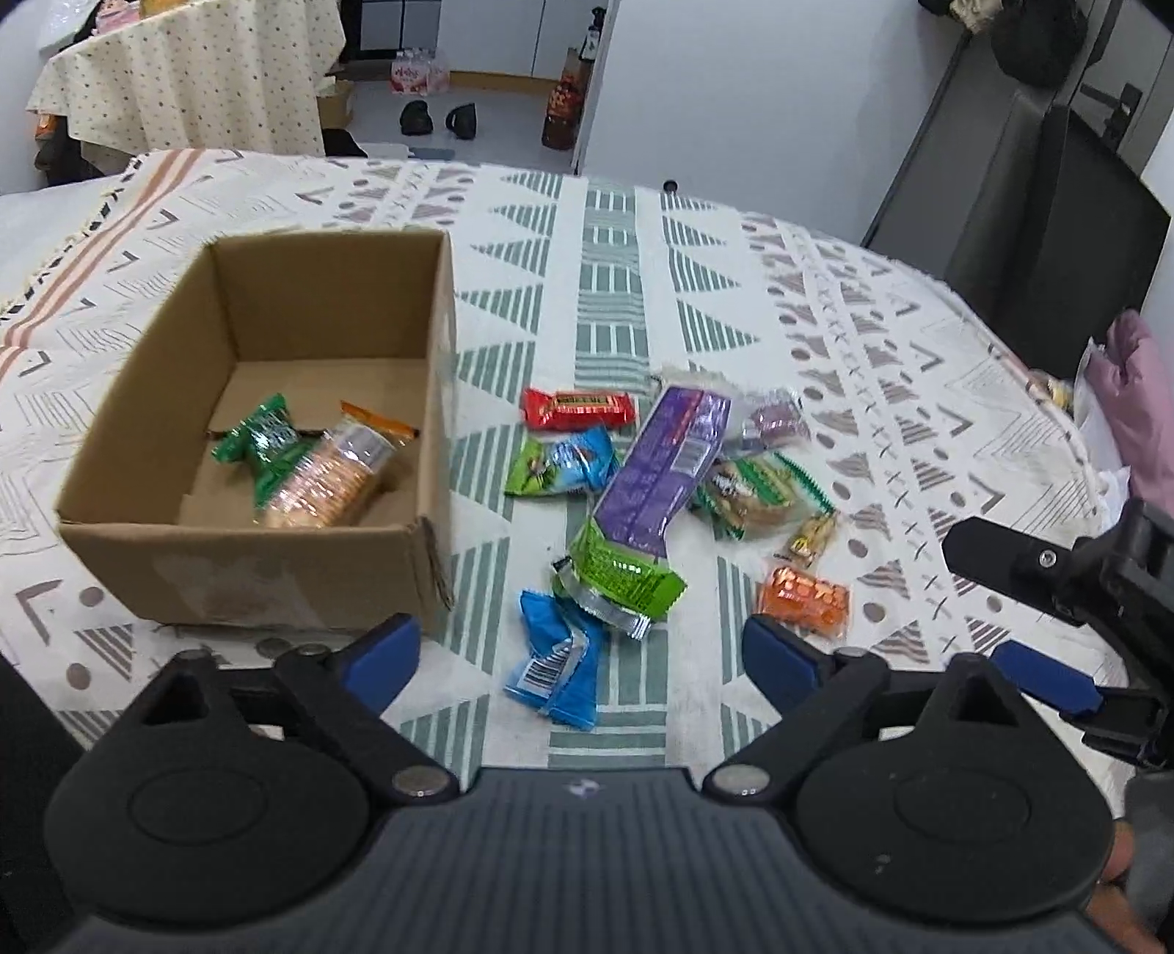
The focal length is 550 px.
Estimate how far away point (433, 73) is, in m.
1.887
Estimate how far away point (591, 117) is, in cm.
131.4
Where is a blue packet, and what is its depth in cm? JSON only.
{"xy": [556, 680], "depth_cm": 22.8}
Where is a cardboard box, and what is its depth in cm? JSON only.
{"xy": [323, 319], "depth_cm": 31.0}
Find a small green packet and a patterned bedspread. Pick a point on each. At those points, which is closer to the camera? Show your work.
Small green packet: pixel (637, 581), depth ≈ 24.5 cm
Patterned bedspread: pixel (585, 282), depth ≈ 44.9 cm
Comparison: 24.5 < 44.9
Closer to the camera: small green packet
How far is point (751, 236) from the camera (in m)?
0.554
